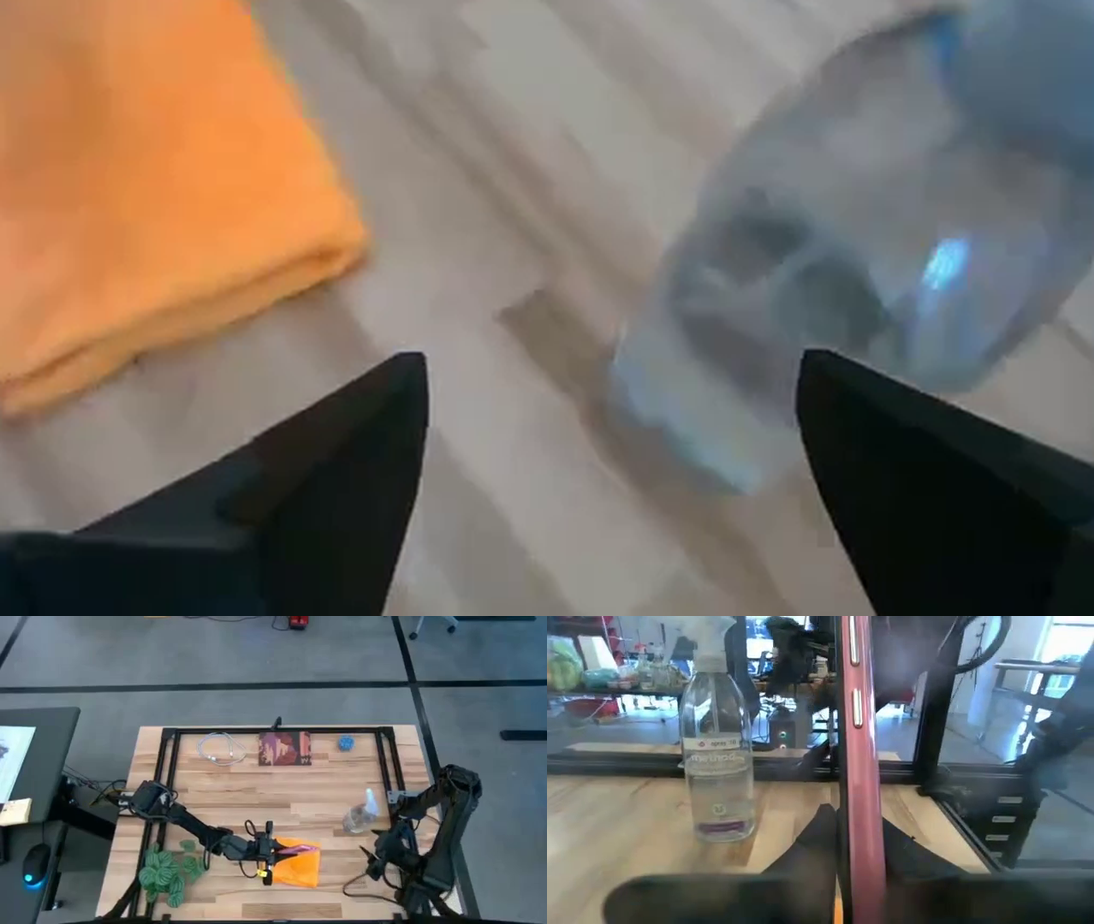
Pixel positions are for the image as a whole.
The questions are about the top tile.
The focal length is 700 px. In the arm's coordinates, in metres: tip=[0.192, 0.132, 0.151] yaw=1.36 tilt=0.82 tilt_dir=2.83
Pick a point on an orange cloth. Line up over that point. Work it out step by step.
Orange cloth: at (91, 159)
Spot straight below the gripper: (530, 516)
Gap right in the picture ≈ -0.193 m
Gap up in the picture ≈ 0.137 m
Picture right, in the arm's axes = (cos(yaw), sin(yaw)) = (cos(1.36), sin(1.36)) = (0.209, 0.978)
Picture up, in the arm's axes = (-sin(yaw), cos(yaw)) = (-0.978, 0.209)
Move = gap right × picture right + gap up × picture up = -0.193 × (0.209, 0.978) + 0.137 × (-0.978, 0.209) = (-0.174, -0.160) m
Goal = tip + move = (0.192, 0.132) + (-0.174, -0.160) = (0.018, -0.028) m
Distance to move = √((-0.174)² + (-0.160)²) = 0.236 m
Lined up to begin with (within 0.02 m)? 0.236 ≥ 0.02, so no
